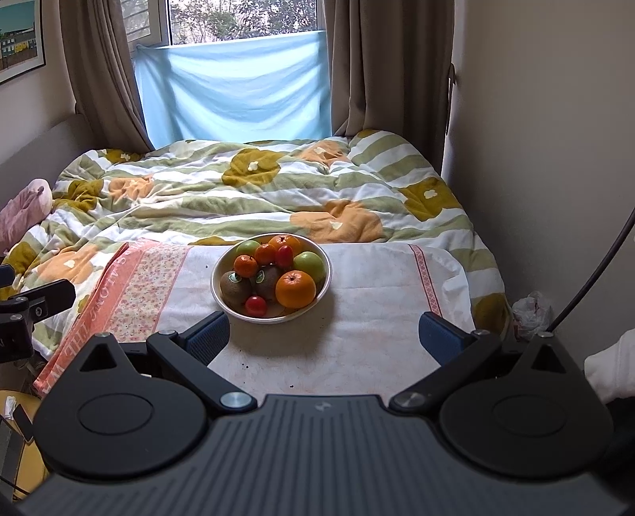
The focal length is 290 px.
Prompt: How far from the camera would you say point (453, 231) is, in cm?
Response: Approx. 79.8 cm

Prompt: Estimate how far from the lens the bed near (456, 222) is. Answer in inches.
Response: Approx. 32.9 in

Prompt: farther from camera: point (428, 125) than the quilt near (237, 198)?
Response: Yes

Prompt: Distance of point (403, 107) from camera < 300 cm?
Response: Yes

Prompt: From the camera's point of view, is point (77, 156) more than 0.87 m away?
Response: Yes

